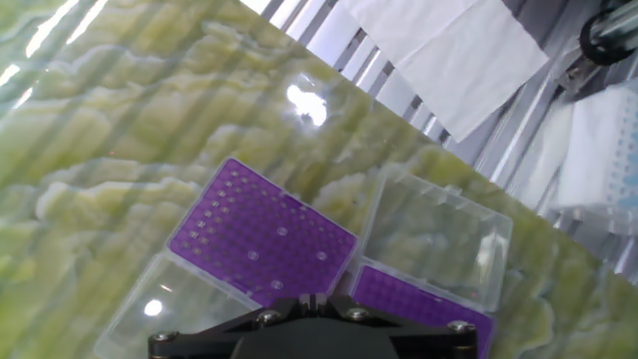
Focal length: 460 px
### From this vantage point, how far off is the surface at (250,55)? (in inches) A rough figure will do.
Roughly 16 inches

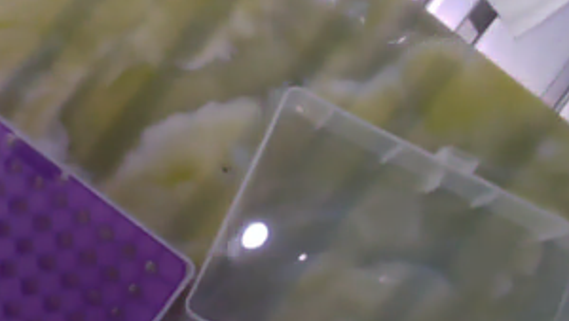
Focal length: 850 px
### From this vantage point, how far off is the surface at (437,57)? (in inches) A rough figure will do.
Roughly 13 inches

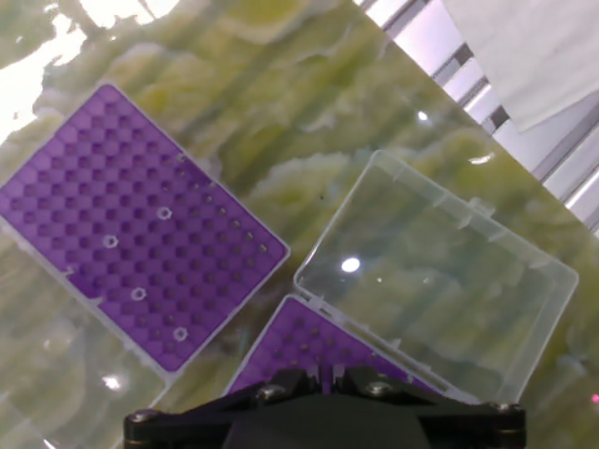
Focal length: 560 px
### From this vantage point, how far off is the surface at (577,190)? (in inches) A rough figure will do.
Roughly 12 inches

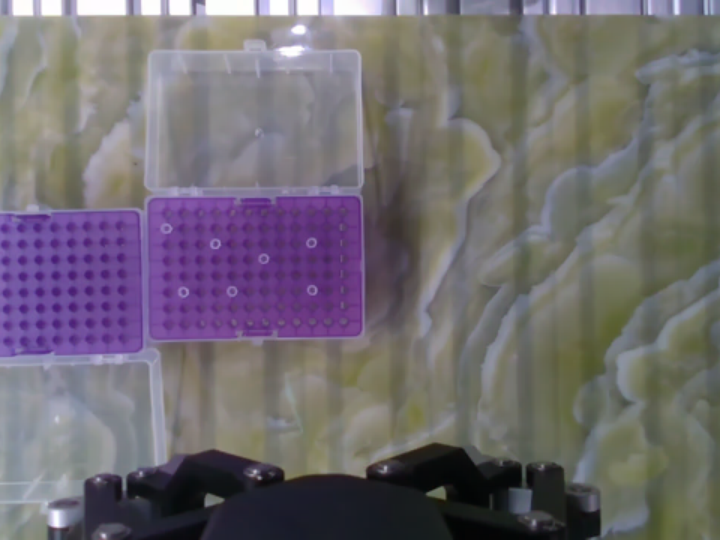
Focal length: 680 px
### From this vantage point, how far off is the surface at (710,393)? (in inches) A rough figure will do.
Roughly 17 inches

